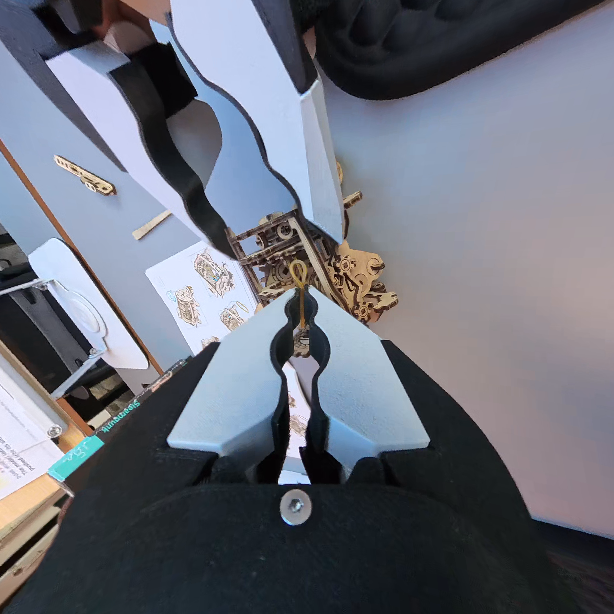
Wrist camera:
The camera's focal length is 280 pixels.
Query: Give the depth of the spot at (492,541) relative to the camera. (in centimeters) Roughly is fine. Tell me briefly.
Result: I'd say 5 cm.
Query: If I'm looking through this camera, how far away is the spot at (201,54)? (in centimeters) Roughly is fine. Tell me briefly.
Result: 8 cm, roughly.
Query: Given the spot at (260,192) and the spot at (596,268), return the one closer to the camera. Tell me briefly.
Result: Should be the spot at (596,268).
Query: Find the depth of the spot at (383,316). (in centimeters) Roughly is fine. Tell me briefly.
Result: Around 21 cm.
